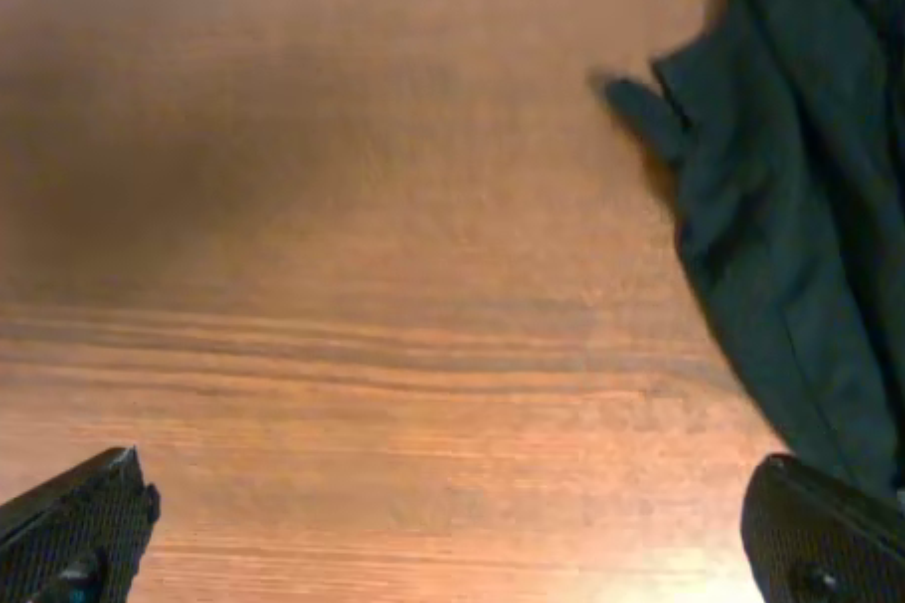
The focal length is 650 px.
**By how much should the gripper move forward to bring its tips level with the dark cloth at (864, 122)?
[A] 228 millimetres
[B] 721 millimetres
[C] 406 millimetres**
[A]

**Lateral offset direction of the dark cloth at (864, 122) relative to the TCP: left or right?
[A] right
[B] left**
[A]

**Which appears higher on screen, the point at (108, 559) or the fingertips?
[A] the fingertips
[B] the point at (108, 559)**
[A]

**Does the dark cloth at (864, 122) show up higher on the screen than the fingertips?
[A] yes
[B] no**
[A]

